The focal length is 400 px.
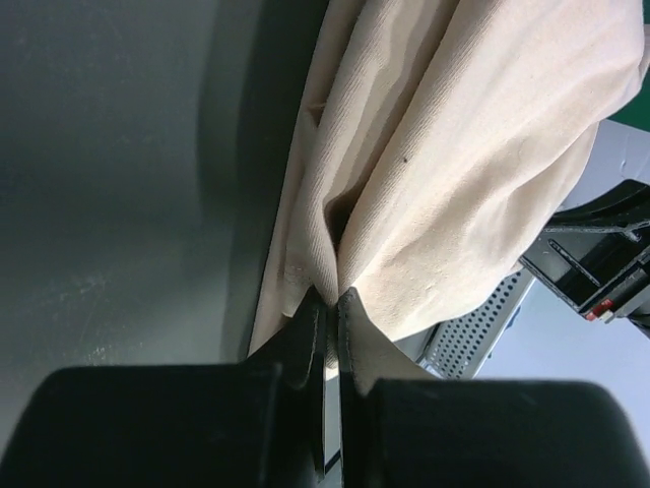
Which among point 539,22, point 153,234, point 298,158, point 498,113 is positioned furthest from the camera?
point 498,113

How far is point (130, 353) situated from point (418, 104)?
0.121m

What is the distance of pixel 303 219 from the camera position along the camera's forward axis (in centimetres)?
12.8

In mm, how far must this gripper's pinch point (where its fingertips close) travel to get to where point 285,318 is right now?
24

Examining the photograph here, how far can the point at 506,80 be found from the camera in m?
0.166

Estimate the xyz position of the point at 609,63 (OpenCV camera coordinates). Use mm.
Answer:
(149, -96, 209)

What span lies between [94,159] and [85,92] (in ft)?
0.046

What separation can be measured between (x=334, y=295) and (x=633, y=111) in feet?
1.956

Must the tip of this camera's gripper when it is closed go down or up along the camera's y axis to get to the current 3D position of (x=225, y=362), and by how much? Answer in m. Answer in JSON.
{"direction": "down", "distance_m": 0.033}

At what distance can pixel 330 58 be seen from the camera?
11.9cm

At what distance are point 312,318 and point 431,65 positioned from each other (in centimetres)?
8.9

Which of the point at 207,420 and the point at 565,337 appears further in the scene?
the point at 565,337

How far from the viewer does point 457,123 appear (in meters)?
0.151

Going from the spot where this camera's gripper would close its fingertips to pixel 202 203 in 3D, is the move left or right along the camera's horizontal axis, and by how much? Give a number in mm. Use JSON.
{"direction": "left", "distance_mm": 38}

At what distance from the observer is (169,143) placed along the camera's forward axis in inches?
3.82

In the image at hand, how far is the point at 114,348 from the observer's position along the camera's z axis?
11.5cm

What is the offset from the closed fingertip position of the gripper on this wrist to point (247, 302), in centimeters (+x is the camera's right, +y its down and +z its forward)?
(-3.4, 0.4, 1.1)

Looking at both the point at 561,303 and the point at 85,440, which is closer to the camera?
the point at 85,440

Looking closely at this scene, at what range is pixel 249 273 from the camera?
152 millimetres

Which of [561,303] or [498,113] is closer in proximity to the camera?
[498,113]

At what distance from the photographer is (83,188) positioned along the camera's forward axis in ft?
0.281

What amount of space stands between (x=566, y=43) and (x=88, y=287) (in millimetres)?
212

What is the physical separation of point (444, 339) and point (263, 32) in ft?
2.000

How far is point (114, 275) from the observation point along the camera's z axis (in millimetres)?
103

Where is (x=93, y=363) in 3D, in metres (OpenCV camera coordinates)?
(-0.067, 0.034, 0.112)

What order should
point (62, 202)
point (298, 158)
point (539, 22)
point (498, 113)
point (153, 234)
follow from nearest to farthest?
point (62, 202) < point (153, 234) < point (298, 158) < point (539, 22) < point (498, 113)

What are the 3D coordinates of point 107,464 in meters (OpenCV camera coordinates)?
(-0.017, 0.017, 0.030)
